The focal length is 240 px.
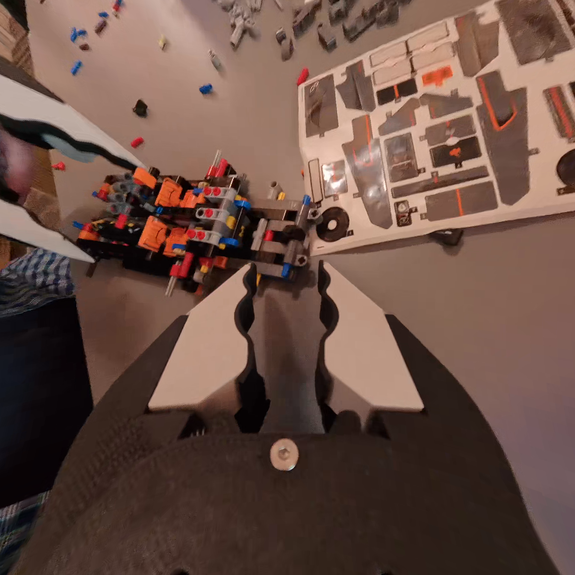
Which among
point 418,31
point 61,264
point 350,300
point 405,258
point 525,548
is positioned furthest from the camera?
point 61,264

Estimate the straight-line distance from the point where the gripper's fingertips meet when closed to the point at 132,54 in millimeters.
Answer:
401

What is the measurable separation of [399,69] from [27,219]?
10.88 inches

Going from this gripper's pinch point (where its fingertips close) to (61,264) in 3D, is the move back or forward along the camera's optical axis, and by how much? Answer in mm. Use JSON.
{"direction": "forward", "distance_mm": 217}

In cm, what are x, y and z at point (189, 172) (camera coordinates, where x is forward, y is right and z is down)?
(22.9, -9.3, -10.9)

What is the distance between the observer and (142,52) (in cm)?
31.6

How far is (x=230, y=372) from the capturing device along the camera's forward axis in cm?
7.0

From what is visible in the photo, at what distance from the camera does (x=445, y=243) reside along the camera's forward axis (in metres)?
0.14

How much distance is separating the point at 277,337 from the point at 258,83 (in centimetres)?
23.1

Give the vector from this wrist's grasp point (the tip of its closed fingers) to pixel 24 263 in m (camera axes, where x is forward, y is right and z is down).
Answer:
(0.239, -0.428, -0.024)

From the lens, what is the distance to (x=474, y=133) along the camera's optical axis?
0.14 m

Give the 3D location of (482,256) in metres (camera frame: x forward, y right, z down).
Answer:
(0.128, 0.104, -0.016)

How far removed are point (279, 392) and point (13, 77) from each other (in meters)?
0.28

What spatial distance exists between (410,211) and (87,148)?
245 mm

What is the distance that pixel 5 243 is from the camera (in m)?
1.79

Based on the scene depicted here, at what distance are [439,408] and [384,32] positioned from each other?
0.26m

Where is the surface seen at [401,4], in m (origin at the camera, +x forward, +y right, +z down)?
(0.183, 0.086, -0.215)

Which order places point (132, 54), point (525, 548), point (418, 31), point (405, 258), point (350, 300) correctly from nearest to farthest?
point (525, 548) < point (350, 300) < point (405, 258) < point (418, 31) < point (132, 54)

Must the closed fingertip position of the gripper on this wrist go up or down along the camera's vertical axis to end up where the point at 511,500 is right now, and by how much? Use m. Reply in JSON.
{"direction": "down", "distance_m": 0.056}

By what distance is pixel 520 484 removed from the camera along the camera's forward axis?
0.10m

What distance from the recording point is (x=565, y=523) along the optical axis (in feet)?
0.32

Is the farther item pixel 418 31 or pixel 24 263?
pixel 24 263

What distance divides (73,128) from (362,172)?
0.21 metres

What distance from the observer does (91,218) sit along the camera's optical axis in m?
0.27

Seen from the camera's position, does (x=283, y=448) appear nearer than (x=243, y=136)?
Yes

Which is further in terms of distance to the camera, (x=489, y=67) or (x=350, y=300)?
(x=489, y=67)

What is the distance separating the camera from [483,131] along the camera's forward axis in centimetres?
13.7
